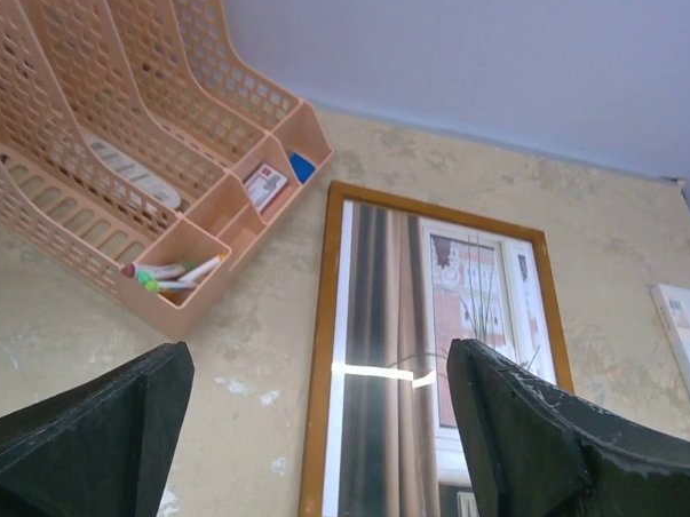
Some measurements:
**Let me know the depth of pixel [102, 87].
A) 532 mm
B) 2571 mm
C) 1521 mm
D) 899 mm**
A

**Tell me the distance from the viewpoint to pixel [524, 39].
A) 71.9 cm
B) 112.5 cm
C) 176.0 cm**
A

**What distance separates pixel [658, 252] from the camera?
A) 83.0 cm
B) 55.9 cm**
A

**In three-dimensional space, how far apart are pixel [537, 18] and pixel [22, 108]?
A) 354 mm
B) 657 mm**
B

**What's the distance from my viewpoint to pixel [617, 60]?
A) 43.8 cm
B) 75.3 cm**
B

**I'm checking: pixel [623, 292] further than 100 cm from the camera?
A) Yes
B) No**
B

